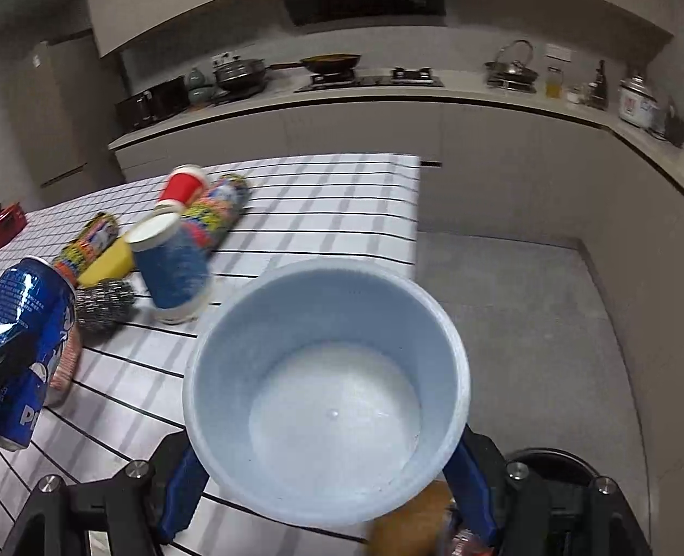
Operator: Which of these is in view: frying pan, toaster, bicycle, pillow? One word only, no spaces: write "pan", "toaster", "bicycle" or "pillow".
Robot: pan
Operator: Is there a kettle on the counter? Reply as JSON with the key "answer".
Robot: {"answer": "yes"}
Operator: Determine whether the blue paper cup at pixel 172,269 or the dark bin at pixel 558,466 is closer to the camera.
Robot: The blue paper cup.
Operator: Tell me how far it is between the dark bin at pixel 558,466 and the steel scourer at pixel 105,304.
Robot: ~54.6cm.
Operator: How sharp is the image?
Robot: The image is somewhat soft, with some blur on the items on the table.
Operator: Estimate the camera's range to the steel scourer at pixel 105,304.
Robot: ~25.3cm.
